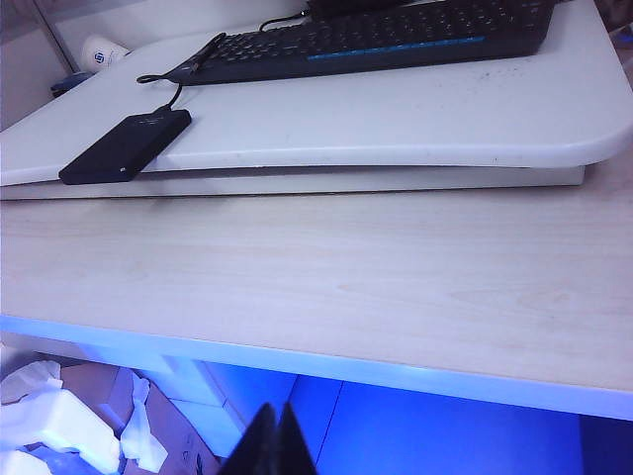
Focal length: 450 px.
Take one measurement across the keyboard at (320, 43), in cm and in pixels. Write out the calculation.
Actual size: about 42.8 cm
Edge pixels: (192, 56), (549, 21)
Size in the image = sqrt((549 - 192)^2 + (56 - 21)^2) = 359 px
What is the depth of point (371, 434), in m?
1.013
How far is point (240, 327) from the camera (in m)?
0.314
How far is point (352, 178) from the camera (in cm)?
38.6
